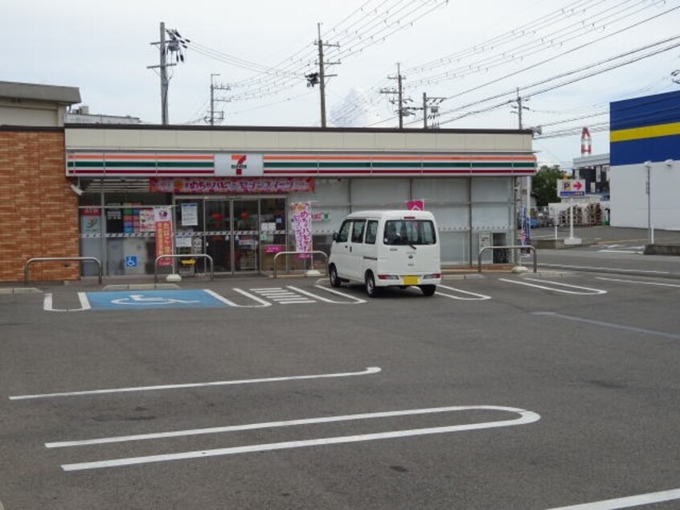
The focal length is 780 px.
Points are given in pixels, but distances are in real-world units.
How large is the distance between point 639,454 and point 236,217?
17927 millimetres

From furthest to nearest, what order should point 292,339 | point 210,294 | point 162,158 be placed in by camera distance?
1. point 162,158
2. point 210,294
3. point 292,339

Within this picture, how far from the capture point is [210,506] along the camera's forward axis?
15.3 feet

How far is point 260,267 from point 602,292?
32.0 ft

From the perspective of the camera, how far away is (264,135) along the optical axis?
2262 cm

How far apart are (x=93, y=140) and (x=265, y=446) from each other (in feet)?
55.6

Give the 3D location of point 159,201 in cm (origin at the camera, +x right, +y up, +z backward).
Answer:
(-517, 153, -2222)

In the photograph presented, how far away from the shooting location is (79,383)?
830 cm

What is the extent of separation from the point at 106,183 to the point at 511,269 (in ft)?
40.7

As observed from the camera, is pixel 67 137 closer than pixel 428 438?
No

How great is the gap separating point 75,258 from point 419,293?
8650 millimetres

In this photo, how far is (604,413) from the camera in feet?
23.1

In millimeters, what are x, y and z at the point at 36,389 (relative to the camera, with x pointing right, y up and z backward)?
(-3106, -1378, -7941)

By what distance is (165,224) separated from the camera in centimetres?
2167

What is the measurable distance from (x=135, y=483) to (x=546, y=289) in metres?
15.4

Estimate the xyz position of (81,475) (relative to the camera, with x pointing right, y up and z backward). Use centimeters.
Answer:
(-174, -149, -523)

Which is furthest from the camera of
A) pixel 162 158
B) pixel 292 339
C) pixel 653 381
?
pixel 162 158

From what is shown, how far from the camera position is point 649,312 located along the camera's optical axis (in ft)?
48.8

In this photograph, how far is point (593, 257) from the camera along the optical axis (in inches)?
1323

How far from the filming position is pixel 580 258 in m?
33.2

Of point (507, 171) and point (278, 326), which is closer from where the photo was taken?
point (278, 326)

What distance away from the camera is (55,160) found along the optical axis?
21047 mm

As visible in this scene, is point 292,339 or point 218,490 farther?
point 292,339
